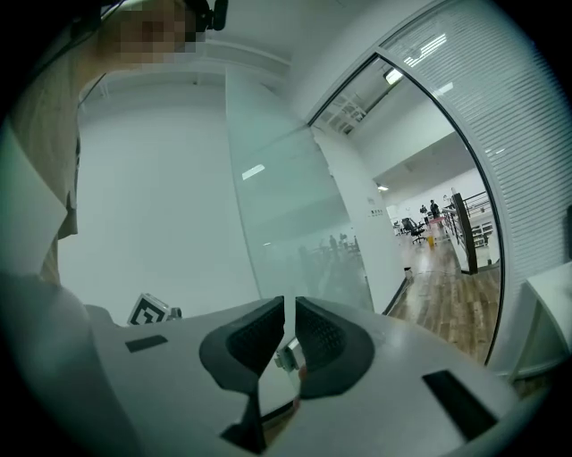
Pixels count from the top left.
The distance between the lens and the spot at x=360, y=313 is 2.7 inches.
From the spot at x=224, y=149 to the spot at x=207, y=154 it is 5.4 inches.
The spot at x=340, y=143 appears at a camera distance of 81.9 inches.
The spot at x=380, y=218 lies at roughly 80.1 inches from the camera.
From the lens, the spot at x=224, y=149 is about 33.1 inches away.
The distance from the spot at x=337, y=127 to the spot at x=380, y=218 is 76.5 inches.
Between the spot at x=254, y=266 and the spot at x=337, y=127, the one lying at greater depth is the spot at x=337, y=127.
